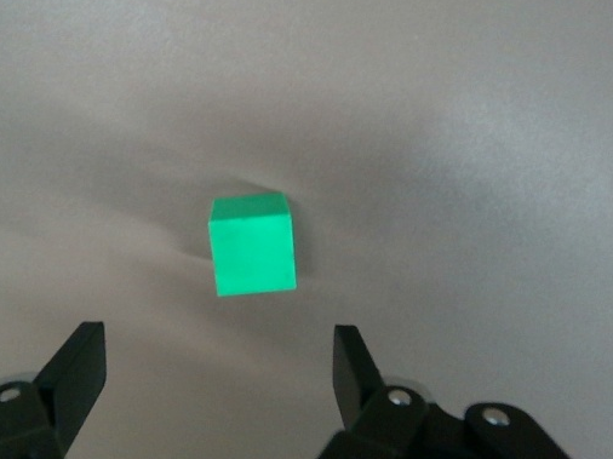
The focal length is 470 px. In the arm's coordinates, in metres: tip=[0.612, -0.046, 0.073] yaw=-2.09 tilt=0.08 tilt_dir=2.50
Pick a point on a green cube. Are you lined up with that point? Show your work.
Green cube: pixel (251, 227)
Spot straight below the gripper: (227, 298)
Error right in the picture: about 0.012 m
Error up in the picture: about 0.041 m
Picture right, in the arm's axes = (cos(yaw), sin(yaw)) = (cos(-2.09), sin(-2.09)) = (-0.496, -0.868)
Picture up, in the arm's axes = (-sin(yaw), cos(yaw)) = (0.868, -0.496)
Move = error right * picture right + error up * picture up = 0.012 * (-0.496, -0.868) + 0.041 * (0.868, -0.496) = (0.030, -0.031) m
Goal = tip + move = (0.612, -0.046) + (0.030, -0.031) = (0.642, -0.077) m
Distance to move = sqrt(0.030^2 + (-0.031)^2) = 0.043 m
Lined up (within 0.02 m)? 0.043 >= 0.02, so no
